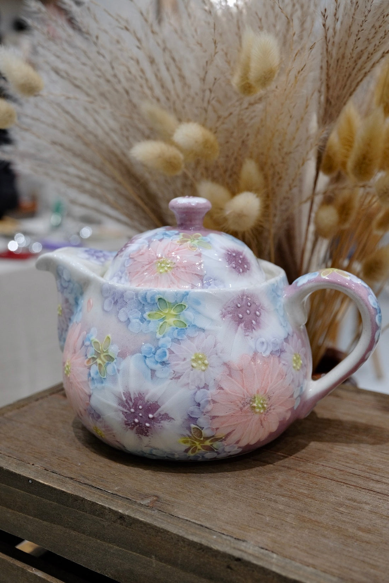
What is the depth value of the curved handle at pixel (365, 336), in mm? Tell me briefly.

440 millimeters or so.

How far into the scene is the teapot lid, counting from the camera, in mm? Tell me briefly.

445 millimeters from the camera.

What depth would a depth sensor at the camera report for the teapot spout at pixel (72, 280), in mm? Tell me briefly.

Somewhere near 467 millimeters.

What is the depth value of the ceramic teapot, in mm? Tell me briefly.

Estimated at 421 millimeters.

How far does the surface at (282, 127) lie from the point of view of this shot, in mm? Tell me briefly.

Its depth is about 497 millimeters.

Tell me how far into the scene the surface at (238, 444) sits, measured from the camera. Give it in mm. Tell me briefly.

434 millimeters or so.

